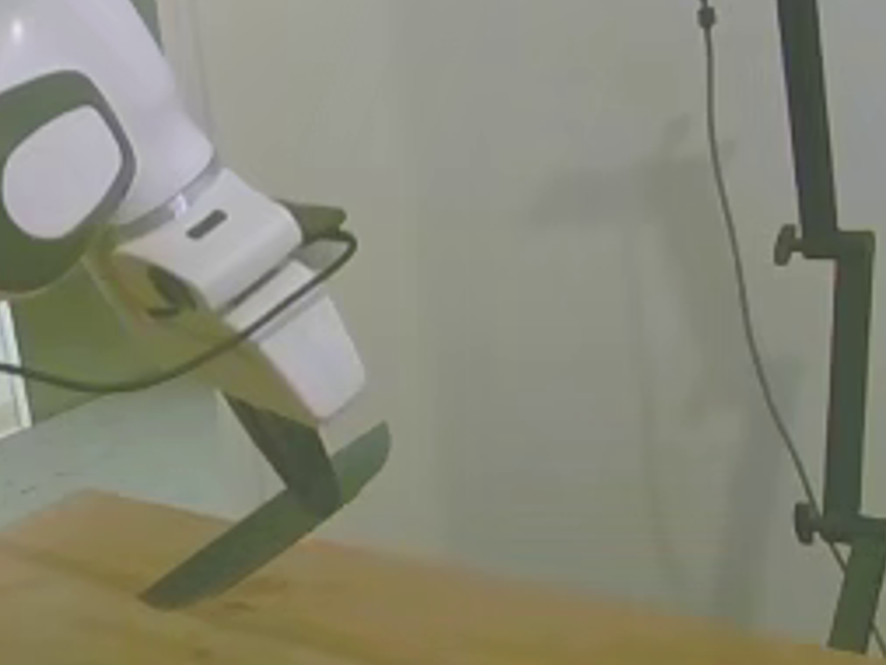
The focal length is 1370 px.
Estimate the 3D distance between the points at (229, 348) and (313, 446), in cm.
9.8
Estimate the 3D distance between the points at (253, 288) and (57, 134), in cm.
12.1
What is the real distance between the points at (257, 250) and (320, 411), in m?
0.084
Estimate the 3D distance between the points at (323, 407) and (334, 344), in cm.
3.1
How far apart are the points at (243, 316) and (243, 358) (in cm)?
4.9
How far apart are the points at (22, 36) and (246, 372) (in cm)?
20.0
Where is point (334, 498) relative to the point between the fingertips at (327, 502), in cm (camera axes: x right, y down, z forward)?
0.4, -0.3, -0.9
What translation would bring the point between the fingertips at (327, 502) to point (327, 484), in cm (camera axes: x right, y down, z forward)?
0.0, -1.2, -1.5
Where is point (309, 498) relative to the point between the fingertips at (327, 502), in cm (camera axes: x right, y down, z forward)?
-1.0, -0.4, -2.0
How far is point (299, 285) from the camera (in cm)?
65.5
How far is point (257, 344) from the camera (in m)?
0.646
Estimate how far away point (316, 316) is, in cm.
65.6
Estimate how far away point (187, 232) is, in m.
0.665
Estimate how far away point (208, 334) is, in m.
0.716
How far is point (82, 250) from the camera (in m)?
0.615
